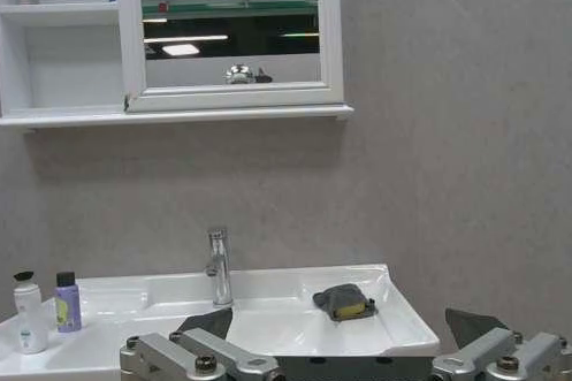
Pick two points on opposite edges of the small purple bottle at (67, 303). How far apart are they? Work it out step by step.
True span ~ 11.6 cm
Edges: (65, 271), (69, 331)
Apparent span = sqrt((69 - 65)**2 + (331 - 271)**2) = 60 px
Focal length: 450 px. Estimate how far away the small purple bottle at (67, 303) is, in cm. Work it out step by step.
Distance = focal length * true span / apparent span = 450 * 11.6 / 60 = 87.0 cm
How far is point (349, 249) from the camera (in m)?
1.054
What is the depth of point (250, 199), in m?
1.036
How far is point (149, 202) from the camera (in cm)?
102.9
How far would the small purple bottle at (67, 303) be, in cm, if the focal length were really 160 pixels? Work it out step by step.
Distance = focal length * true span / apparent span = 160 * 11.6 / 60 = 30.9 cm
